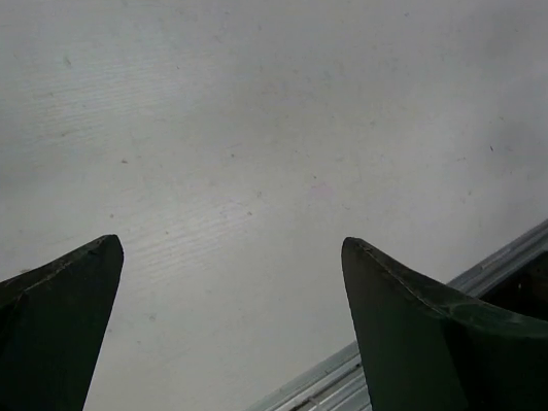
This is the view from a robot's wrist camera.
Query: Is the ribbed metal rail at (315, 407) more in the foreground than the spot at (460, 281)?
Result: Yes
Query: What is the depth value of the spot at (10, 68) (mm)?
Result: 254 millimeters
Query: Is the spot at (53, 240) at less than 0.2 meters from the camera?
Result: No
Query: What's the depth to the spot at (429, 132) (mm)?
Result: 504 millimeters
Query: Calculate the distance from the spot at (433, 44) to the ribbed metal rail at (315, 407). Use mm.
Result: 440 millimeters
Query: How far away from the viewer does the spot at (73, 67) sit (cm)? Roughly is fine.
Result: 28 centimeters
